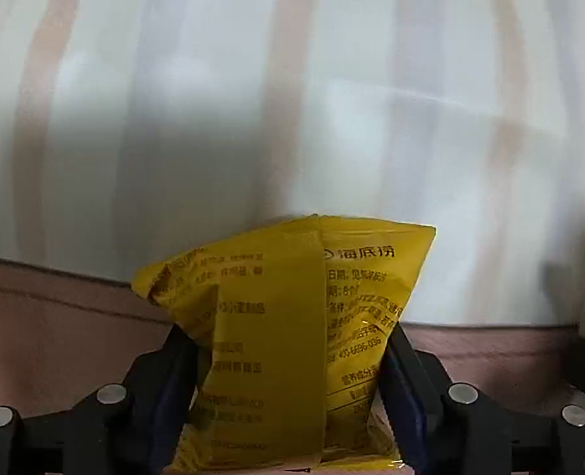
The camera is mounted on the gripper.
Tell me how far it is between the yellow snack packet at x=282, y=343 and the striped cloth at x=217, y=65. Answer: Somewhere around 8.2 cm.
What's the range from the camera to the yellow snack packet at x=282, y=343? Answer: Approximately 9.0 cm.
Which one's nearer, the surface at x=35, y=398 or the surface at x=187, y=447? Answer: It's the surface at x=187, y=447.
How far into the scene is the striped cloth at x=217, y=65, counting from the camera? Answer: The striped cloth at x=217, y=65 sits about 11.1 cm away.
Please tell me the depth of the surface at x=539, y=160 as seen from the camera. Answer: The depth is 11.9 cm.
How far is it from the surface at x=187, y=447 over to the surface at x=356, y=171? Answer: 9.4 cm or so.
